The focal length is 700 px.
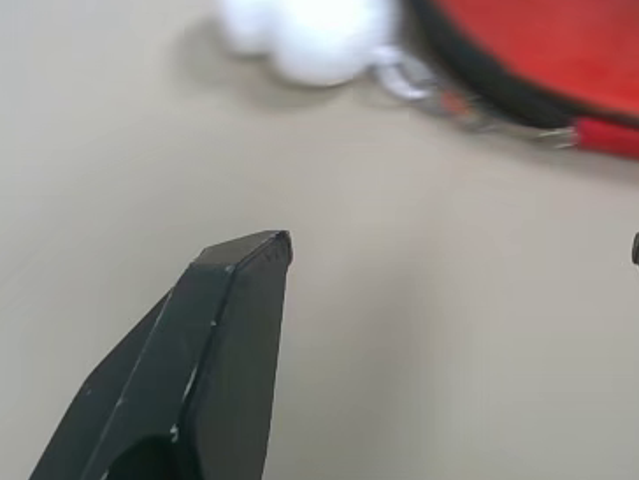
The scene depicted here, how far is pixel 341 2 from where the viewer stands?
237mm

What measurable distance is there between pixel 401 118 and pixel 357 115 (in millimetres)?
16

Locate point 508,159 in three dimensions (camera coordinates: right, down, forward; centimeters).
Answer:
(6.6, -2.8, 23.4)

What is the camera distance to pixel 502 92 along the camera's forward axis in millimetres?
229

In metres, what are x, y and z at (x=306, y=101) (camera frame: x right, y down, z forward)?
(-0.004, -0.051, 0.256)

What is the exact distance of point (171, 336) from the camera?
72mm

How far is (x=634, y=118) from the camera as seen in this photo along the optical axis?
0.222 m

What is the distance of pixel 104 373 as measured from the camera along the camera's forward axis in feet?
0.233

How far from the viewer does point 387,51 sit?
0.814ft

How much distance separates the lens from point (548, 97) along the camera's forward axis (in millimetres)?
226

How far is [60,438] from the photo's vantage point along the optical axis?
0.218 ft

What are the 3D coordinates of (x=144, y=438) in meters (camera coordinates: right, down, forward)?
(-0.015, 0.017, 0.064)

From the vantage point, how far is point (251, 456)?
0.080m
